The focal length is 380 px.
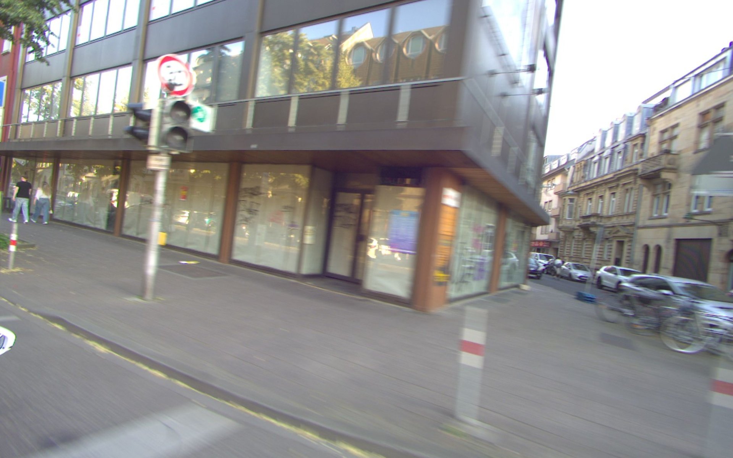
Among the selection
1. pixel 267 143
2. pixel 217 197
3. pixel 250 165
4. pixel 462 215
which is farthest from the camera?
pixel 217 197

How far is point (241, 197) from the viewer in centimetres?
1038

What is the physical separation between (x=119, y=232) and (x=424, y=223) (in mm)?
11886

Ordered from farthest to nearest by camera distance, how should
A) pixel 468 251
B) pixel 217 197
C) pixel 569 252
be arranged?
pixel 569 252, pixel 217 197, pixel 468 251

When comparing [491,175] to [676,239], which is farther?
[676,239]

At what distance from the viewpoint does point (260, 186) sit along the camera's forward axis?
33.0 feet

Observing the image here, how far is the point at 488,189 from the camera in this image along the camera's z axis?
358 inches

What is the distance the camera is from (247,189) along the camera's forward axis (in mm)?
10303

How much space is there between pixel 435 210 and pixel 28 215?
16.5 meters

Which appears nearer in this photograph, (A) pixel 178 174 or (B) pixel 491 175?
(B) pixel 491 175

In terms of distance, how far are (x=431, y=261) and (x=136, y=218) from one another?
36.3 ft

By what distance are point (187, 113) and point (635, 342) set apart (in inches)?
367

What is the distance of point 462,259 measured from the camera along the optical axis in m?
8.94

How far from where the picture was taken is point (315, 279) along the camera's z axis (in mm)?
9481

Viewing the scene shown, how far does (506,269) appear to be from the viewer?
1314 centimetres

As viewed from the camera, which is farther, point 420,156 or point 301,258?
point 301,258

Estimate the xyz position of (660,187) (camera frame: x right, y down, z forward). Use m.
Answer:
(21.60, -3.69, 27.86)

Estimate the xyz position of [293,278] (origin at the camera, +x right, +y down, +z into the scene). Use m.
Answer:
(-1.83, 0.92, 9.21)

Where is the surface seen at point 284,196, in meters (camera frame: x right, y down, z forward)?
(-2.12, -1.03, 9.53)

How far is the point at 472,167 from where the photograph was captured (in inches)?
271

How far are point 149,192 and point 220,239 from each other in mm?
4226

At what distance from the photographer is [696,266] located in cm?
2307

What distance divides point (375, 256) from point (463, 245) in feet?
7.32
